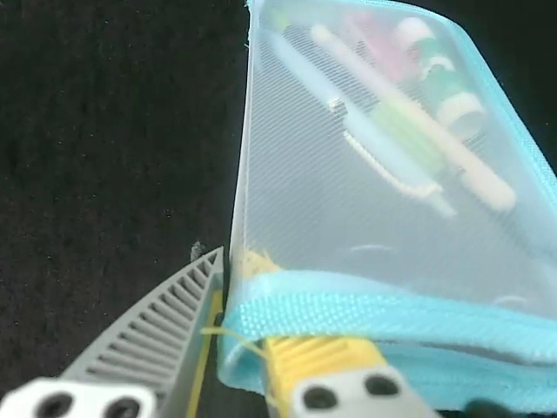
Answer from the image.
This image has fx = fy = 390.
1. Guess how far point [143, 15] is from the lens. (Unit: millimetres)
Roughly 240 millimetres
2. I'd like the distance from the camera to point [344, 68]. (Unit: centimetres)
Roughly 20.7 centimetres
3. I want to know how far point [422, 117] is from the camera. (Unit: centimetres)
Roughly 20.2 centimetres
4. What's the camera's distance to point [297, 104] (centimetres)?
Roughly 19.6 centimetres
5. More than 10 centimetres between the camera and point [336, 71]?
Yep
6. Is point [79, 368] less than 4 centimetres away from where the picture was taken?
Nope
